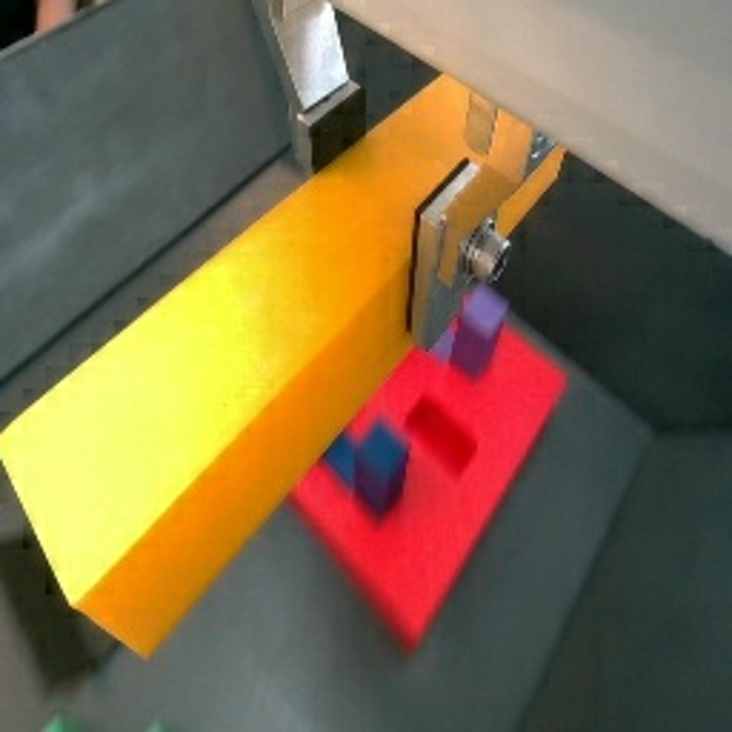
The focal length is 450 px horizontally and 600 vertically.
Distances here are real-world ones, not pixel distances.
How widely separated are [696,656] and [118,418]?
0.374 m

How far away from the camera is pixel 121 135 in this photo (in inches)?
20.81

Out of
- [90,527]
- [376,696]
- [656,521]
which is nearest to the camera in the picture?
[90,527]

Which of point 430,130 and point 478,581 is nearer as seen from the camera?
point 430,130

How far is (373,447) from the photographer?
1.080ft

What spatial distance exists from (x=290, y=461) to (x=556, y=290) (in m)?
0.409

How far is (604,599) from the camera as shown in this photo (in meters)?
0.367

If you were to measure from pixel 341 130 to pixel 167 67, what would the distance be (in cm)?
51.0

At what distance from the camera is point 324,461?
39.7cm

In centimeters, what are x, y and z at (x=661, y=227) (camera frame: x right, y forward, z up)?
(25.8, 37.5, 8.8)

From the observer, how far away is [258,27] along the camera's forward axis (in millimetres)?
613

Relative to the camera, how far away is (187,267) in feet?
1.807

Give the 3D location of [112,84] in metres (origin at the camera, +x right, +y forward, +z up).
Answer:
(-0.289, 0.521, 0.249)

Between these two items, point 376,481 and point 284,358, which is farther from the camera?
point 376,481

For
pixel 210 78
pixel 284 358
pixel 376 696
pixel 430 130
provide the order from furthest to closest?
pixel 210 78
pixel 376 696
pixel 430 130
pixel 284 358

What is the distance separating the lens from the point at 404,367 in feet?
1.430

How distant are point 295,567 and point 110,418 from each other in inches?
12.45

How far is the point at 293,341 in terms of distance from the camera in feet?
0.400

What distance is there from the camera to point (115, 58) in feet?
1.713

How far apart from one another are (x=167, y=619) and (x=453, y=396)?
32.1 centimetres

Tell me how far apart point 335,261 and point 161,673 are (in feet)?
1.145

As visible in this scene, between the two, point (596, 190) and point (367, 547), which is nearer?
point (367, 547)

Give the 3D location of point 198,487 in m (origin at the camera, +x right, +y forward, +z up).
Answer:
(-0.038, 0.106, -0.022)
